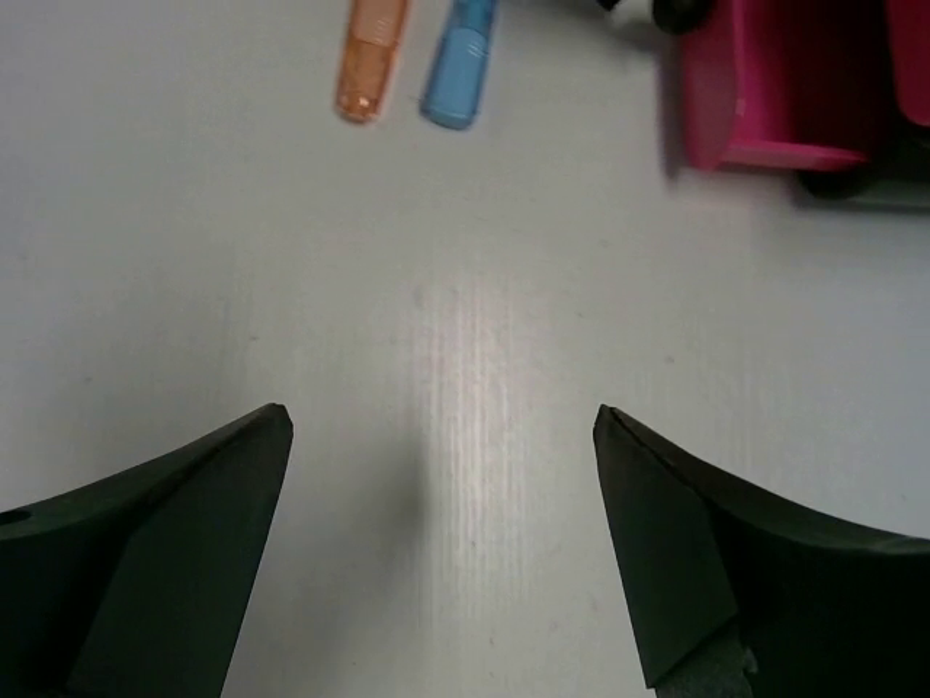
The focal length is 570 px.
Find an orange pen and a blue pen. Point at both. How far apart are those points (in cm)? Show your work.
Orange pen: pixel (375, 25), depth ~ 27.8 cm
Blue pen: pixel (451, 105), depth ~ 27.9 cm
Offset across the image ~ 5.4 cm
Depth offset = 27.9 - 27.8 = 0.1 cm
Straight-line distance = sqrt(offset across the image**2 + depth offset**2) = sqrt(5.4**2 + 0.1**2) = 5.4 cm
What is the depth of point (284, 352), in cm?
25.9
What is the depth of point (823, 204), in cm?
33.1
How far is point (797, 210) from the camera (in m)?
0.327
